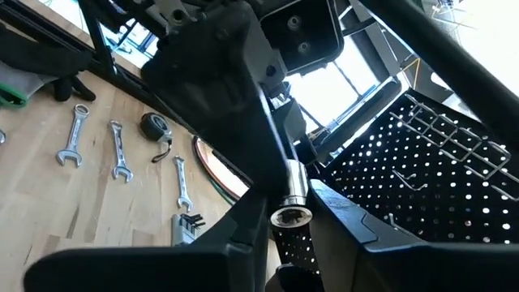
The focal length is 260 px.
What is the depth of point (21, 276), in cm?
22.9
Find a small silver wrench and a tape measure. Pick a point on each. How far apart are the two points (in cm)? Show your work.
Small silver wrench: at (69, 153), depth ≈ 35.4 cm
Tape measure: at (156, 129), depth ≈ 52.0 cm
Gap across the image ≈ 6.8 cm
Depth gap = 52.0 - 35.4 = 16.6 cm
Distance = sqrt(gap across the image^2 + depth gap^2) = sqrt(6.8^2 + 16.6^2) = 17.9 cm
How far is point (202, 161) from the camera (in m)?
0.604
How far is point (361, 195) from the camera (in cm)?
47.0
